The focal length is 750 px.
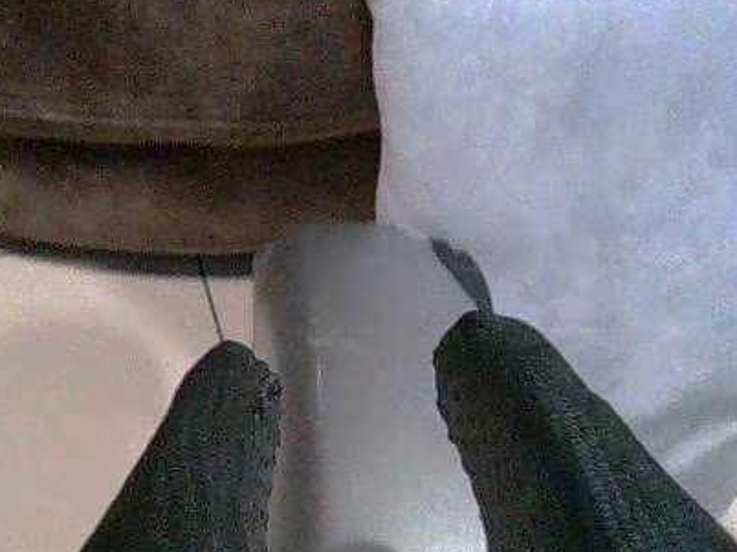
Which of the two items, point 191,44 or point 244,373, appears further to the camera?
point 191,44

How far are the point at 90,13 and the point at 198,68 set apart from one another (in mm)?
52

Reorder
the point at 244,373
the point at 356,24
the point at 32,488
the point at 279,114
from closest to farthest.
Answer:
the point at 244,373, the point at 356,24, the point at 279,114, the point at 32,488

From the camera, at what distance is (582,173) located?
0.934 ft

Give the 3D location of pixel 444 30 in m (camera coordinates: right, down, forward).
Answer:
(0.026, -0.086, 0.269)

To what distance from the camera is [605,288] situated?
311 mm

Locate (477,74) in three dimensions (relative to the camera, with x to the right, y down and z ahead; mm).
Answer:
(38, -71, 272)

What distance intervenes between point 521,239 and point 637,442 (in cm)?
22.9

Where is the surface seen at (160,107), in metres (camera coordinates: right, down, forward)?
(-0.106, -0.085, 0.372)

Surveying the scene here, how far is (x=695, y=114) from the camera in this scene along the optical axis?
28.3 centimetres

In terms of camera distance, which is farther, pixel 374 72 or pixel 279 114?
pixel 279 114

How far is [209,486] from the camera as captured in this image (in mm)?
68

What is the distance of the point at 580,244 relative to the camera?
11.75 inches

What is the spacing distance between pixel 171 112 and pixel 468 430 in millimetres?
320

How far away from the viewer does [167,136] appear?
1.301 feet

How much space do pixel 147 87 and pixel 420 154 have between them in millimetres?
151

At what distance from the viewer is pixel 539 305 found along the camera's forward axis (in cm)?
31.5

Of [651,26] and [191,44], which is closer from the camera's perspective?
[651,26]

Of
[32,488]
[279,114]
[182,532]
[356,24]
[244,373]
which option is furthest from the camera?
[32,488]

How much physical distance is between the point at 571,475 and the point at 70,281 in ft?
1.790

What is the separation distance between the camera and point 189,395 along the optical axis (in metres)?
0.086

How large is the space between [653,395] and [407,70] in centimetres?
19.3

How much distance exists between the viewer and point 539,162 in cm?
28.2
